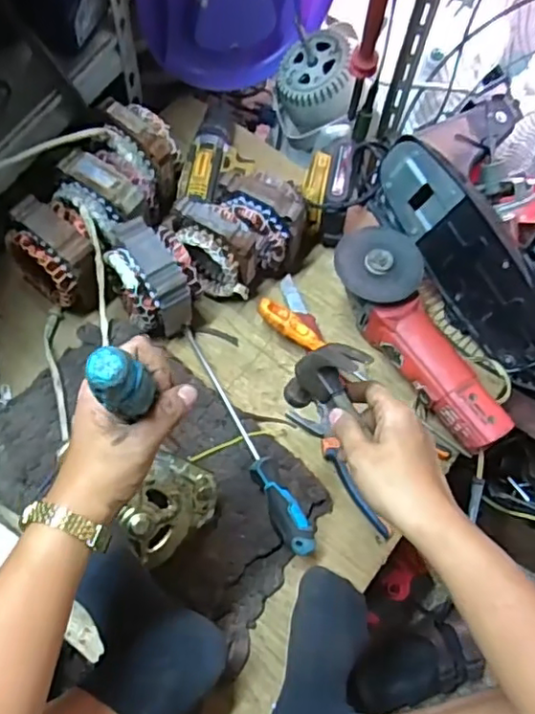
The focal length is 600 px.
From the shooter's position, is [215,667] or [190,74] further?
[190,74]

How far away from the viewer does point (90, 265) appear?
691mm

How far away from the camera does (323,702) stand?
508mm

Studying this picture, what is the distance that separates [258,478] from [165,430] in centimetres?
28.8

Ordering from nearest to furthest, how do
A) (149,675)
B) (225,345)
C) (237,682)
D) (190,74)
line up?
1. (149,675)
2. (237,682)
3. (225,345)
4. (190,74)

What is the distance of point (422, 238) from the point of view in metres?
0.75

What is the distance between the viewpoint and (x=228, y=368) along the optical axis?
735 millimetres

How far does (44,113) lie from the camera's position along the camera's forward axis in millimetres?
768

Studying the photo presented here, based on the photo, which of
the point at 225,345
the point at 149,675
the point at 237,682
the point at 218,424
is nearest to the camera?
the point at 149,675

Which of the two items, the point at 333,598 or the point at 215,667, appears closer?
the point at 215,667

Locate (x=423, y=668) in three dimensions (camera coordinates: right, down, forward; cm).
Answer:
(23.1, 45.9, 83.2)

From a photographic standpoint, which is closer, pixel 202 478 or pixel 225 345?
pixel 202 478

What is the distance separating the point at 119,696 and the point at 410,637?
560mm

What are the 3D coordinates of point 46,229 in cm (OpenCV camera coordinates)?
(-24.4, -13.6, 68.3)

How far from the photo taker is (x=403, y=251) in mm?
712

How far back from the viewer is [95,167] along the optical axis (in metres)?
0.71

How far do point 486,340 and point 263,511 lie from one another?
343 mm

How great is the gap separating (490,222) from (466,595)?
43.8 cm

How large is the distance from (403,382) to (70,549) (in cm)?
48.0

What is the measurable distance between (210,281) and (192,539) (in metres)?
0.32

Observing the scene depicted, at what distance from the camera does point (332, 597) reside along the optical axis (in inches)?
22.71

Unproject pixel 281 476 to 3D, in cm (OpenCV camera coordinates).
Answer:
(1.6, 13.2, 64.8)

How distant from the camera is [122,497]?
0.36 meters
